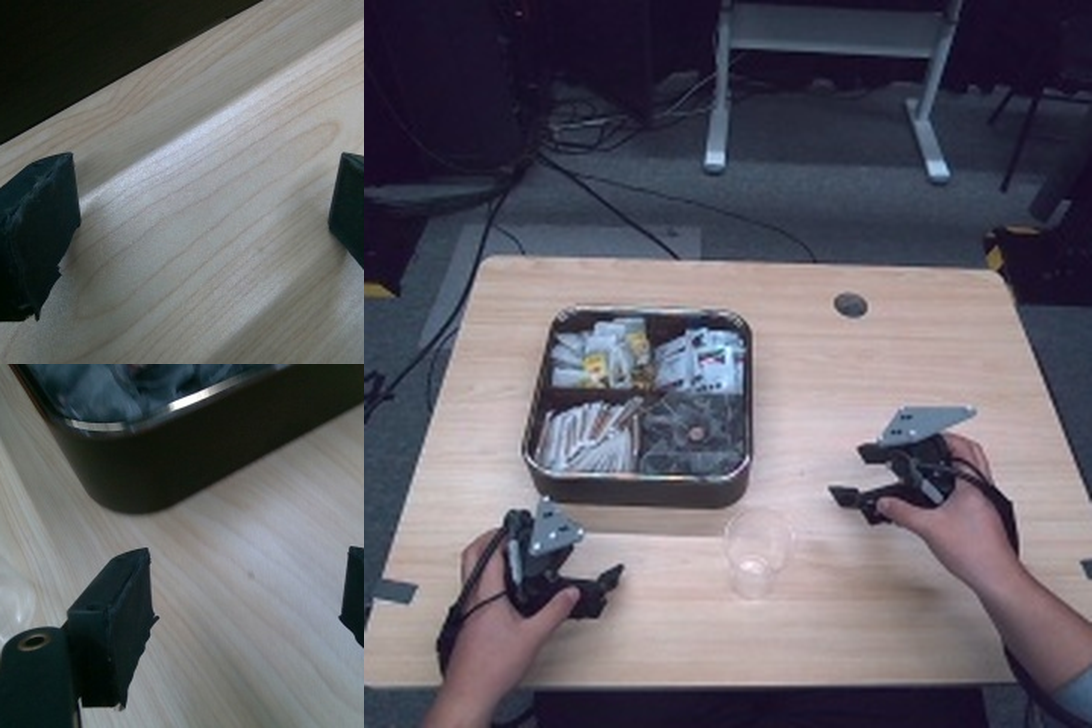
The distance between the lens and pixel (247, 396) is 7 in.
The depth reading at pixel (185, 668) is 6 in.
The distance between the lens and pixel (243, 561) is 7 in.
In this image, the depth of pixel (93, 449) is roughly 6 in.
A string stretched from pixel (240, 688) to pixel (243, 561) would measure 3 in.
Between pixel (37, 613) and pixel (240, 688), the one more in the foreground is pixel (240, 688).
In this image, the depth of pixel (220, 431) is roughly 7 in.
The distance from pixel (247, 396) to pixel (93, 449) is 3 in.
